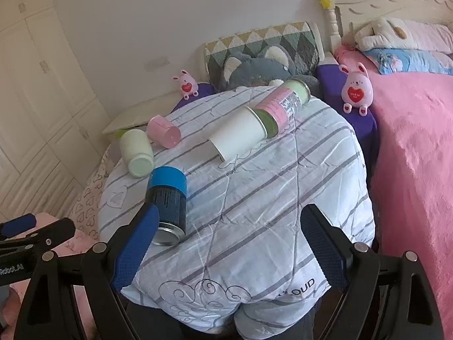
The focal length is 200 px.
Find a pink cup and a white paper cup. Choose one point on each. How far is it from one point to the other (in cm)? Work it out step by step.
Pink cup: pixel (164, 132), depth ≈ 43.6 cm
White paper cup: pixel (237, 132), depth ≈ 33.9 cm
Difference in the image plane ≈ 15.8 cm
Depth difference = 43.6 - 33.9 = 9.7 cm
Distance = √(difference in the image plane² + depth difference²) = √(15.8² + 9.7²) = 18.5 cm
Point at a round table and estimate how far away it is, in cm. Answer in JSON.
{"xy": [265, 207], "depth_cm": 26.2}
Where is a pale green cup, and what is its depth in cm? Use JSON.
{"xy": [136, 153], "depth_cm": 38.8}
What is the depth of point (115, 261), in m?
0.063
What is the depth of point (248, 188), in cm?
29.8
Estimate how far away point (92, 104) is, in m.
1.787
